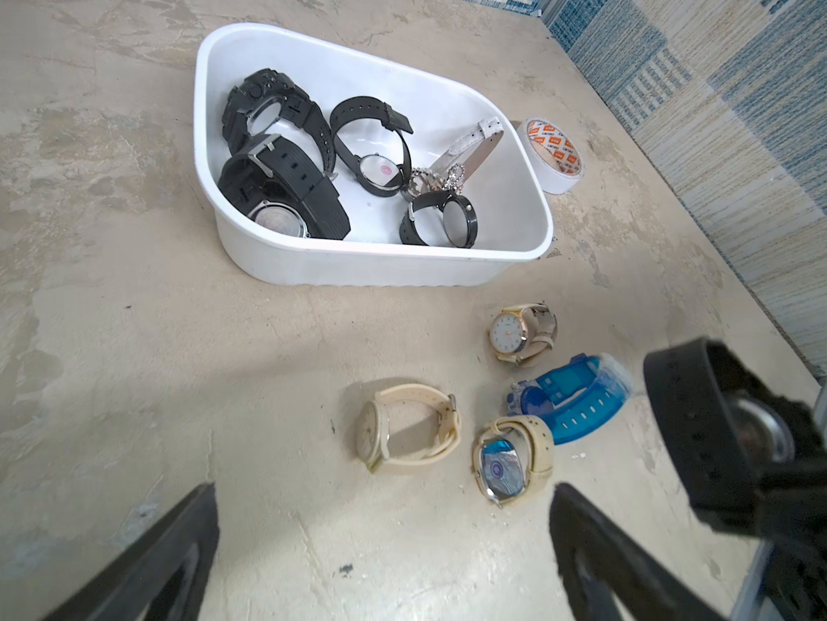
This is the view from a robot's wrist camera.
(1) Shift needed to aim at the chunky black watch near (380, 175), excluding any forward motion?
Solution: Left by 0.5 cm, up by 4.4 cm.
(2) Point the gripper at the white storage box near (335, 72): going by the camera picture, up or down?
Solution: Up.
(3) Is the white storage box positioned to the left or right of the gripper in this frame?
Solution: Left.
(4) Give the lateral move that would center the gripper on the beige watch near (373, 423).
Solution: Left by 0.7 cm.
(5) How far to go forward till I'm level with the chunky black watch near (380, 175)?
Solution: 24.5 cm.
